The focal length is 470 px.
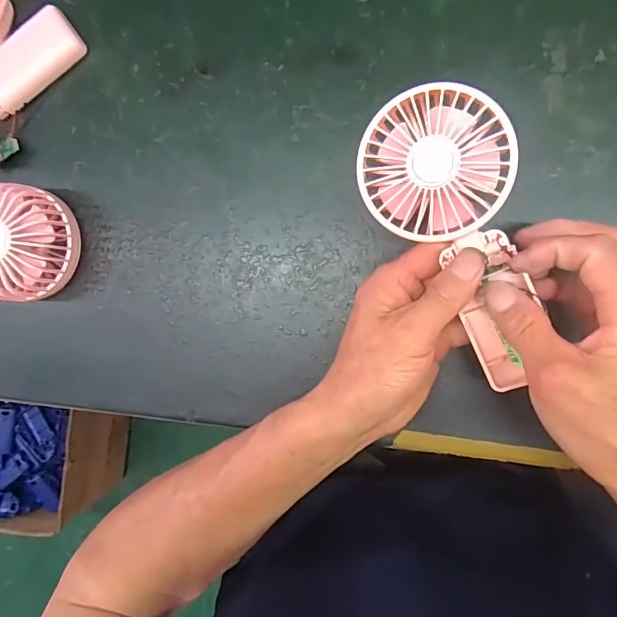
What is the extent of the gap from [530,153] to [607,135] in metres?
0.049

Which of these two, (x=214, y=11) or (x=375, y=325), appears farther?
(x=214, y=11)

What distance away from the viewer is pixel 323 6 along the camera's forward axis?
33.0 cm

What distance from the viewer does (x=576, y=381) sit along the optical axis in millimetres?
229

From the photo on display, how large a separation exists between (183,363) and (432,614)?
0.748 ft

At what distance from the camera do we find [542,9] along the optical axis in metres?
0.308

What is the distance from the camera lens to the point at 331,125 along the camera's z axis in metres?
0.334

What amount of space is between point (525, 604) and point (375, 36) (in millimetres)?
370

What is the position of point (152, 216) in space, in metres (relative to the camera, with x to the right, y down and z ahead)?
(-0.120, -0.072, 0.357)

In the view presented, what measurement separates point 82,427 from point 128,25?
80.7 cm

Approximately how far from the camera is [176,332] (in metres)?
0.360

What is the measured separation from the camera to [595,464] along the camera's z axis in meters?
0.236

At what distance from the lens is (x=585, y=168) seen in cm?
31.1

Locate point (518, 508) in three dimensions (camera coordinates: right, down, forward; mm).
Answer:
(146, 139, 331)

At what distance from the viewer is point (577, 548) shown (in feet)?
1.008

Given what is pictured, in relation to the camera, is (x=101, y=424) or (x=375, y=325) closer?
(x=375, y=325)

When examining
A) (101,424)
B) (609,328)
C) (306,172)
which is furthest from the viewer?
(101,424)

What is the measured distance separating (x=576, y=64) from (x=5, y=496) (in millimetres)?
1151

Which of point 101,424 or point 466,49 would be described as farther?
point 101,424

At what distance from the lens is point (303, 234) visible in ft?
1.126

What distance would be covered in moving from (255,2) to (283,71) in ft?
0.186

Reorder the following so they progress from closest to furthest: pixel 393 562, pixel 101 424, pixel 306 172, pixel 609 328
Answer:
1. pixel 609 328
2. pixel 393 562
3. pixel 306 172
4. pixel 101 424

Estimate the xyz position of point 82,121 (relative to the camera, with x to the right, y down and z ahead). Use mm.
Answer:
(-178, -147, 362)
